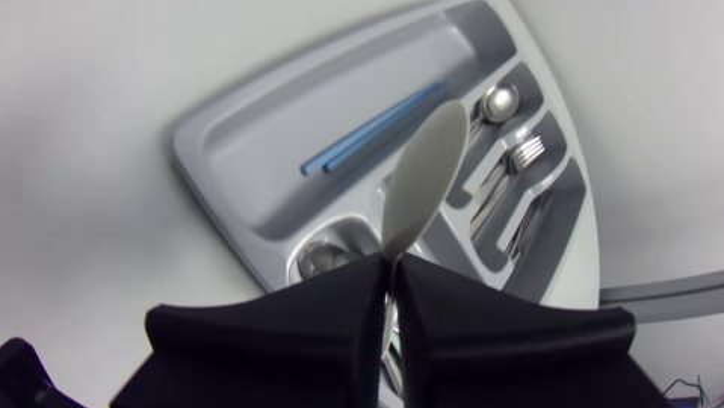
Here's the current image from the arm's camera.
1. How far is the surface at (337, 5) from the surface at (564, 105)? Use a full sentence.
The distance from the surface at (337, 5) to the surface at (564, 105) is 45.5 cm.
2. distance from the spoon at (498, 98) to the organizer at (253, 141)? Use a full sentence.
The Euclidean distance from the spoon at (498, 98) to the organizer at (253, 141) measures 26.9 cm.
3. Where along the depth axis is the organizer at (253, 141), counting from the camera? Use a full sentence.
The range from the camera to the organizer at (253, 141) is 21.4 cm.
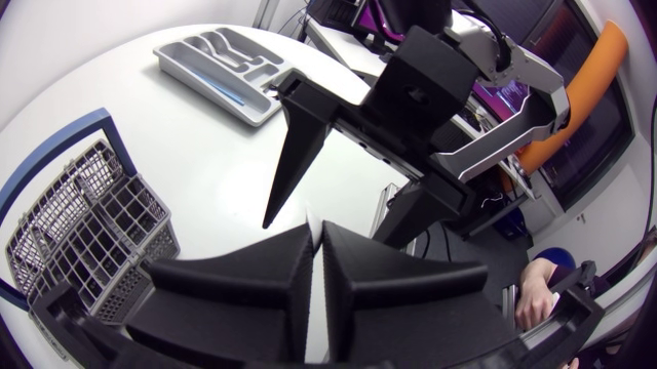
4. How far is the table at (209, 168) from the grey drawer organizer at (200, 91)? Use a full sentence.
The distance from the table at (209, 168) to the grey drawer organizer at (200, 91) is 20.2 cm.
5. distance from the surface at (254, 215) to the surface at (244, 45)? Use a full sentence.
The Euclidean distance from the surface at (254, 215) to the surface at (244, 45) measures 54.3 cm.
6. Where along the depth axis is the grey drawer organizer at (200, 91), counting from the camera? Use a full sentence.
The range from the camera to the grey drawer organizer at (200, 91) is 44.7 cm.
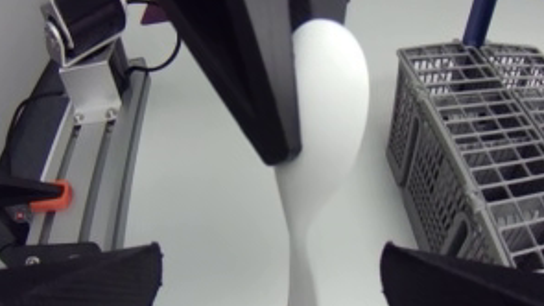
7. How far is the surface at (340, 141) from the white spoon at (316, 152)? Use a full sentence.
The distance from the surface at (340, 141) to the white spoon at (316, 152) is 0.5 cm.
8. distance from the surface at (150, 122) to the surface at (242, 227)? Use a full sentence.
The Euclidean distance from the surface at (150, 122) to the surface at (242, 227) measures 18.9 cm.
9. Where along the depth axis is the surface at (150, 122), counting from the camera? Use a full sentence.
The range from the camera to the surface at (150, 122) is 47.2 cm.
